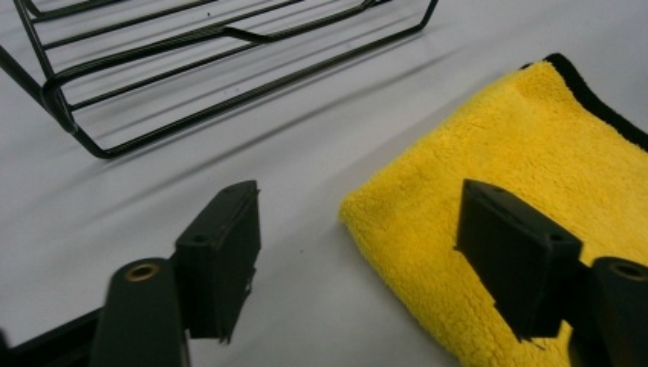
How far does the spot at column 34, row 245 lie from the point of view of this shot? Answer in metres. 0.129 m or so.
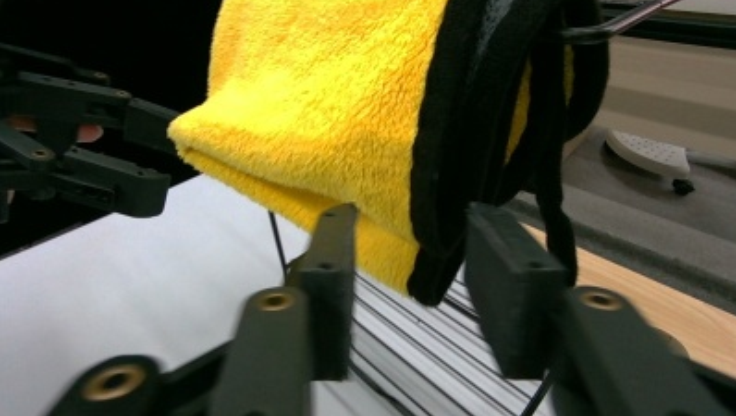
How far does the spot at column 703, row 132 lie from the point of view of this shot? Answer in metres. 1.092 m or so.
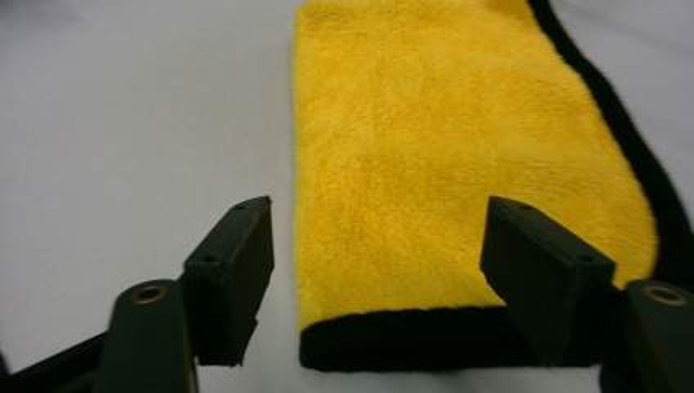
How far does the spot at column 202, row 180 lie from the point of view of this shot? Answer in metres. 0.179 m or so.
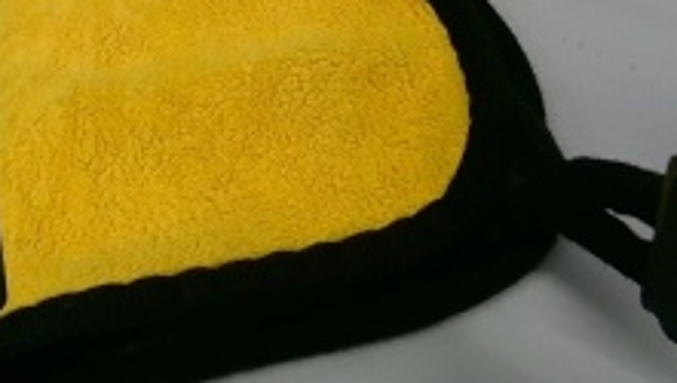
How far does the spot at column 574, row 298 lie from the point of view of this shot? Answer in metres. 0.154 m or so.
